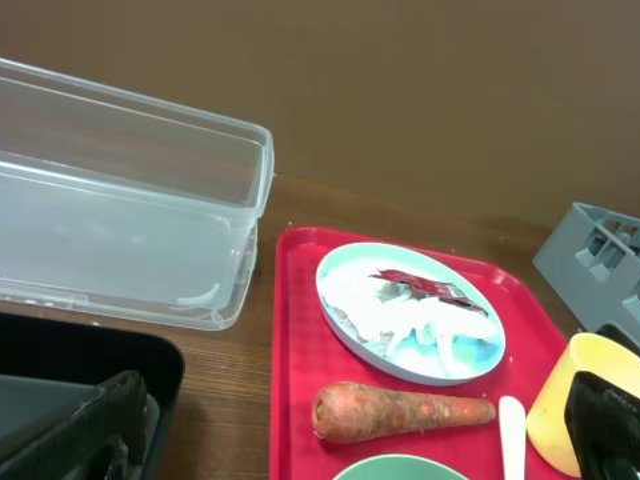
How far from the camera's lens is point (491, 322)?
0.38 m

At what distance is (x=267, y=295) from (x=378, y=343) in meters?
0.11

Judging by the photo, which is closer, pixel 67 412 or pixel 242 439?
pixel 67 412

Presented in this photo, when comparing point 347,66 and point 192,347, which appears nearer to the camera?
point 192,347

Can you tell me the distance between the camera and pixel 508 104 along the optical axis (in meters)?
0.57

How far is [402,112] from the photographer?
57.3cm

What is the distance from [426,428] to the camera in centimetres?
29.1

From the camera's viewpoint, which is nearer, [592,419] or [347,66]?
[592,419]

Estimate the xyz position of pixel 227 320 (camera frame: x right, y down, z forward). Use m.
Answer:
(-0.070, 0.062, 0.339)

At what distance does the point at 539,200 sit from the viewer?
64.8 cm

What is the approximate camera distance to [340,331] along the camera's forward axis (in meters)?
0.34

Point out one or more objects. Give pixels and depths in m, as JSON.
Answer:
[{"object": "plate", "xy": [348, 272], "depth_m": 0.432}, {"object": "carrot", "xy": [399, 410], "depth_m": 0.278}, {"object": "cup", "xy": [551, 416], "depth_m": 0.293}]

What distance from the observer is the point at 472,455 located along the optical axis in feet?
0.96

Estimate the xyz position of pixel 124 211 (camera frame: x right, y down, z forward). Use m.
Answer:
(-0.182, -0.027, 0.423)

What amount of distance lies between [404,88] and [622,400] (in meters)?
0.54

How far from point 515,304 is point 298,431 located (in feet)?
1.05

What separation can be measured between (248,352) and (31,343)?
5.19 inches

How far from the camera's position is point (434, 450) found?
288mm
